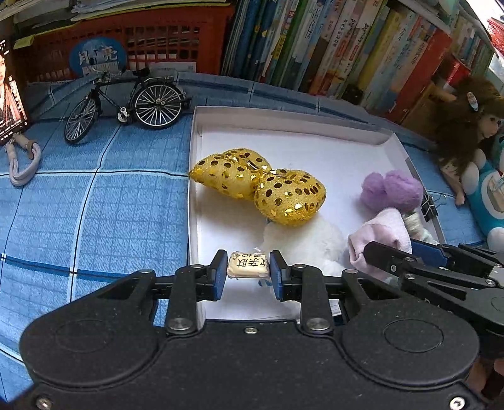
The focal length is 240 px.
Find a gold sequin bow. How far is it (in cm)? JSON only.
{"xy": [287, 197], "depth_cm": 17.0}
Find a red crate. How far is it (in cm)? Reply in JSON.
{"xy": [177, 33], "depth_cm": 23.4}
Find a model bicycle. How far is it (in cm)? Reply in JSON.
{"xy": [158, 103], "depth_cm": 26.4}
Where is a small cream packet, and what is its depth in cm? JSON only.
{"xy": [244, 265], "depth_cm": 13.8}
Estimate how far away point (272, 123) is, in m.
0.282
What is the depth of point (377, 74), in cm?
34.7
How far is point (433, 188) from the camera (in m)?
0.321
